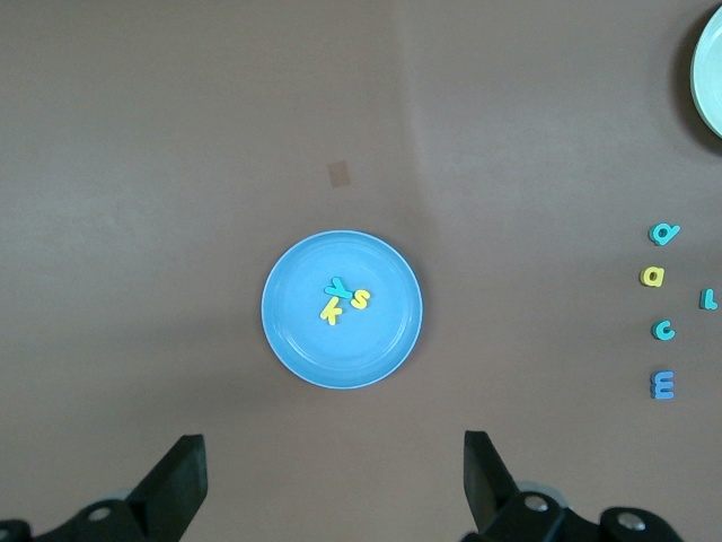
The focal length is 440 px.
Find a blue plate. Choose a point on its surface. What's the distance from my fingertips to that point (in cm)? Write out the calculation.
Where the fingertips would meet: at (337, 441), depth: about 16.4 cm
Blue plate: at (354, 352), depth: about 56.0 cm
Ahead = object depth - fingertip depth = 56.0 - 16.4 = 39.6 cm
Right of the fingertips: about -0.2 cm
Down from the fingertips: about 3.6 cm
Distance = sqrt(ahead^2 + right^2 + down^2) = sqrt(39.6^2 + (-0.2)^2 + 3.6^2) = 39.8 cm
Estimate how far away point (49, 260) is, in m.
0.56
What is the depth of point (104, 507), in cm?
10.4
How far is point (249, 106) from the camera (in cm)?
53.8
